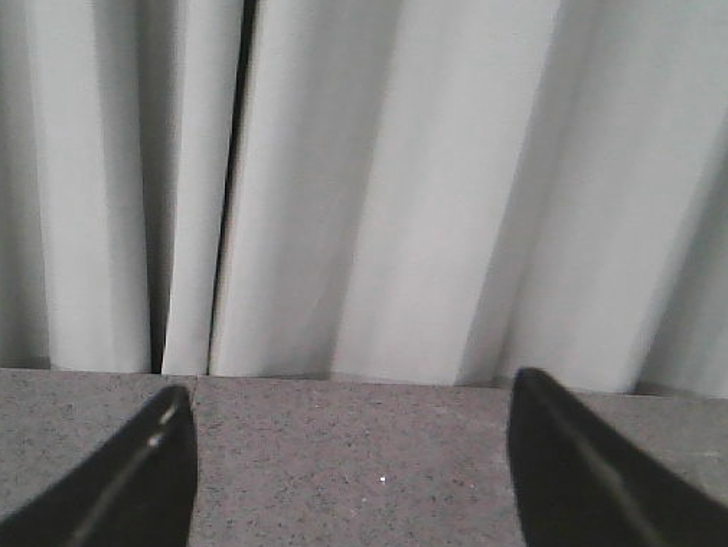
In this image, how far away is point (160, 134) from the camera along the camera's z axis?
55.4 cm

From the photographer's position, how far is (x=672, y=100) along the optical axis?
1.886 ft

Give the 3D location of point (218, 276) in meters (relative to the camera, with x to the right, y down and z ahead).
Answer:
(-0.127, 0.002, 0.618)

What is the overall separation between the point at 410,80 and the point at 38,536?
0.53 meters

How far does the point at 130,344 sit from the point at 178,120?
0.713 ft

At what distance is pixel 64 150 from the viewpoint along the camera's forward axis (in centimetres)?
53.8

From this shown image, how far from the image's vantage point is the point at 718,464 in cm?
64.3

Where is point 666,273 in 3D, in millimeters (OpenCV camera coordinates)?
(270, -1, 645)

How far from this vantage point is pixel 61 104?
51.7cm

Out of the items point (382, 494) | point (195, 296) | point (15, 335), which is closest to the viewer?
point (382, 494)

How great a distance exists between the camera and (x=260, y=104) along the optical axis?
0.53 meters

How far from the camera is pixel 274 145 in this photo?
54.6 centimetres

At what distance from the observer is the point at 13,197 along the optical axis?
1.952ft

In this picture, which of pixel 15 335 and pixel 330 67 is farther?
pixel 15 335

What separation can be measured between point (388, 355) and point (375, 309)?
5.2 centimetres

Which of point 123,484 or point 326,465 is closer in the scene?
point 123,484

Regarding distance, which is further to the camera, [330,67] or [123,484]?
[330,67]

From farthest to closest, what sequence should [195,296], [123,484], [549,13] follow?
[195,296]
[549,13]
[123,484]

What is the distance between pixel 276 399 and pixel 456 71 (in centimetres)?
32.4

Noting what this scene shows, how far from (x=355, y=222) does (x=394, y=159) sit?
0.235ft

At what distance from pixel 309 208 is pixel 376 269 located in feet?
0.32

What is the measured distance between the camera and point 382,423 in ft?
2.08

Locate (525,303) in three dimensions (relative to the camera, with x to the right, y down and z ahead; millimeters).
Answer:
(157, 29, 699)
